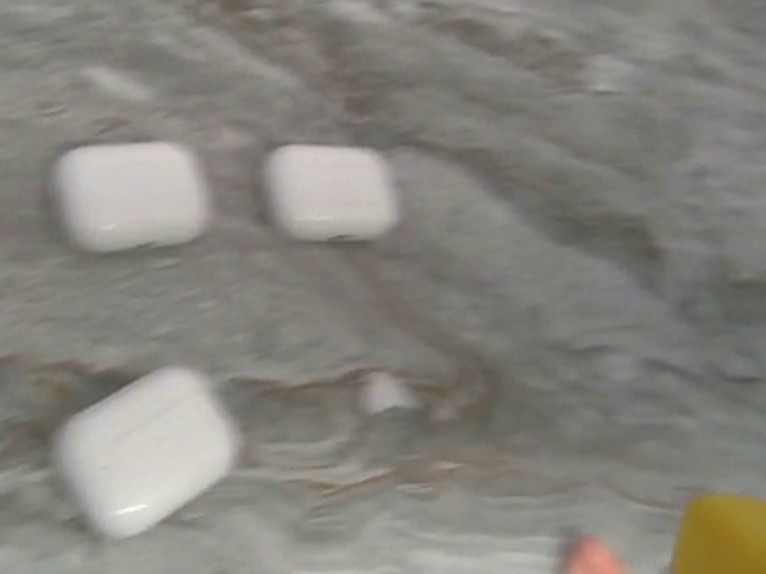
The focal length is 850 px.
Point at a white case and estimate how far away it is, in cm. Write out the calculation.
Position in the image: (156, 445)
Endpoints: (73, 495), (223, 406)
Size in the image = √((223 − 73)² + (495 − 406)²) = 174 px
True size ≈ 5.9 cm
Depth = focal length × true size ÷ size in the image = 850 × 5.9 ÷ 174 = 28.8 cm
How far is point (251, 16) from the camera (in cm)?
43.3
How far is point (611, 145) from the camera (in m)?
0.488
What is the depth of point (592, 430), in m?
0.380
